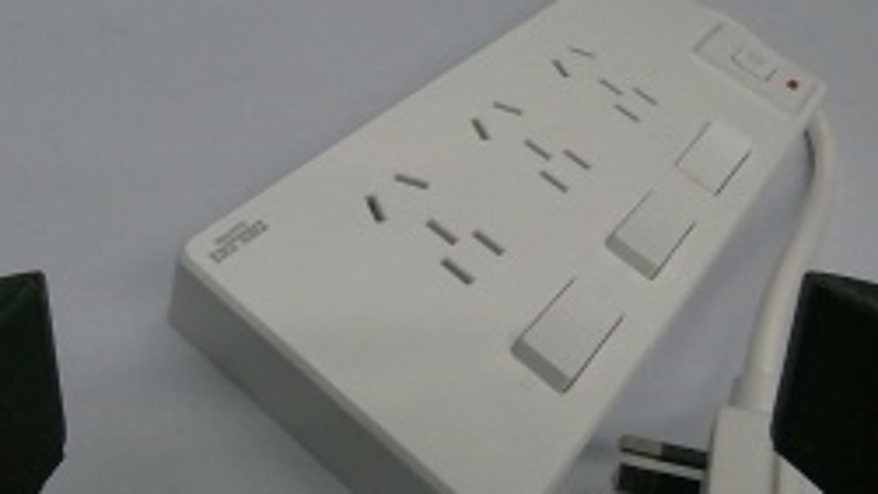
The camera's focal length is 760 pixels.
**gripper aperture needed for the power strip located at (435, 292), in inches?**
3.3 inches

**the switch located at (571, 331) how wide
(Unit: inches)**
0.5 inches

